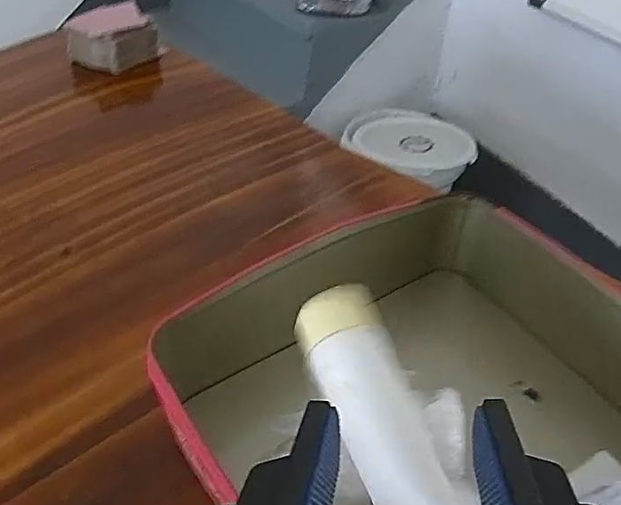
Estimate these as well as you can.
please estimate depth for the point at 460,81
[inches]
About 53.9 inches.
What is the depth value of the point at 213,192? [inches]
About 14.3 inches.
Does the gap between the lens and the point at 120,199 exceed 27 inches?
No.
